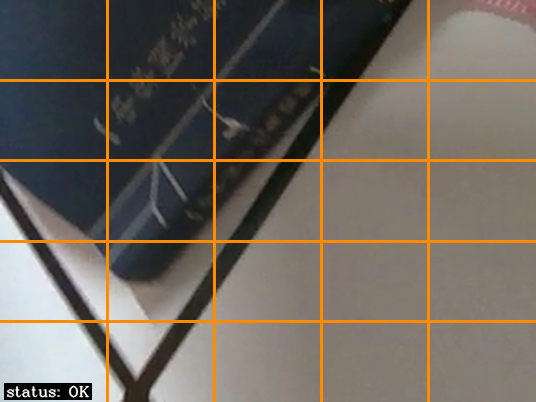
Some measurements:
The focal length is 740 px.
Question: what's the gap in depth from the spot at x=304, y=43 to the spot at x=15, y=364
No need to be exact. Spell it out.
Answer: Four centimetres

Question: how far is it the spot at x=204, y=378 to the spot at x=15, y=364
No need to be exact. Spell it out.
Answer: Five centimetres

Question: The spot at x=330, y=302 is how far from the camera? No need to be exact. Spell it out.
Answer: Ten centimetres

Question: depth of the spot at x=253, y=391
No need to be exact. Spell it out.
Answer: Eleven centimetres

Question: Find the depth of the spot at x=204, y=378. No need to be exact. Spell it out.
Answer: Twelve centimetres

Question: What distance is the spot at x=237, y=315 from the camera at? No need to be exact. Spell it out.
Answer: Eleven centimetres

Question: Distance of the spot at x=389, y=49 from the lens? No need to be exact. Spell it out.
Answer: Ten centimetres

